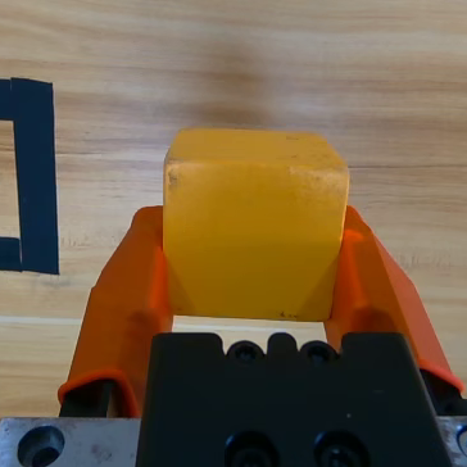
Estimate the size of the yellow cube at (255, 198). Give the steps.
Actual span ≈ 5.0 cm
Opposite edges: (250, 316), (258, 131)
Span in pixels = √((258 − 250)² + (316 − 131)²) = 185 px
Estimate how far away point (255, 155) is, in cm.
12.1
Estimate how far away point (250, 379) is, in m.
0.075
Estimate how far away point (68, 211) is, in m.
0.261
